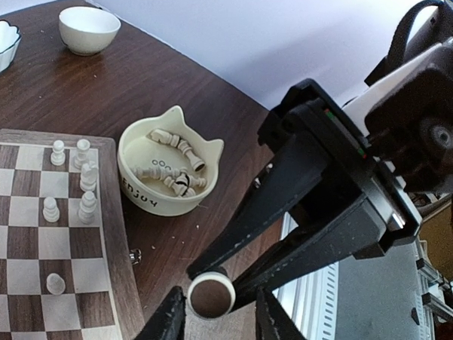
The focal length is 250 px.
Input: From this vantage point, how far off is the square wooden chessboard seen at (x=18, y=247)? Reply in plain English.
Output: It's about 16 centimeters away.
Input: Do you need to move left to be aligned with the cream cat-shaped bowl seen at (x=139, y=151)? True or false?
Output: true
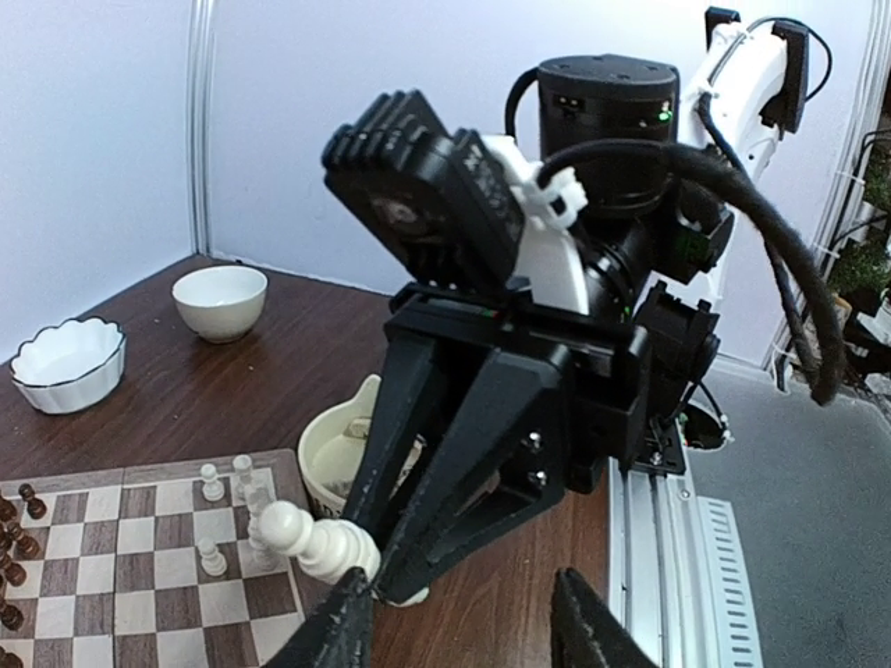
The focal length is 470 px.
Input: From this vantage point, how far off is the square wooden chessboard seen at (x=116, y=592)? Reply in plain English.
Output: It's about 21 centimeters away.
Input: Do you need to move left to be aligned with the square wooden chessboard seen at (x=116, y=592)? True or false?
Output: true
